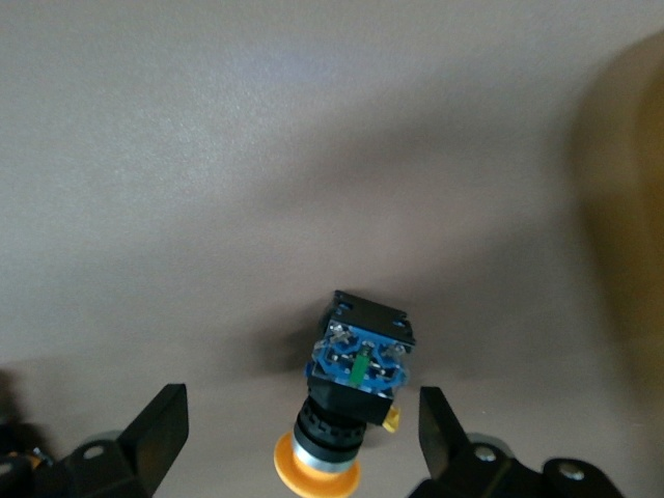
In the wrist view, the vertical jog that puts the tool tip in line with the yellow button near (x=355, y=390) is 0.9 cm up.
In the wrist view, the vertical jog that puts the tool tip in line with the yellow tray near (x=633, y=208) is 7.7 cm up.
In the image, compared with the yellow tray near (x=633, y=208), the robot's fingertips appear lower.
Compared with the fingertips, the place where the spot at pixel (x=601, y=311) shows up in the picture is higher.
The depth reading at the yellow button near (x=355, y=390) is 15.0 cm.
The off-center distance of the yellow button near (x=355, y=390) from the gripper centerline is 1.8 cm to the right.
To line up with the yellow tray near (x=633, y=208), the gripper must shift right.
